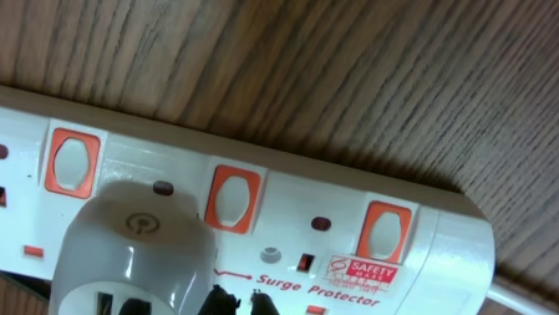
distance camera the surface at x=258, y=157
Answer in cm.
~14.2 centimeters

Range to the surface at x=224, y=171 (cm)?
~13.5 centimeters

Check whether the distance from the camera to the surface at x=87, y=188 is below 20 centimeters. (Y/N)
Y

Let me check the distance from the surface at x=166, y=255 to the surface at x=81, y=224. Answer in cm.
~2.7 centimeters

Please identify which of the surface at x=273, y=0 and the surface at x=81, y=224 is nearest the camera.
the surface at x=81, y=224

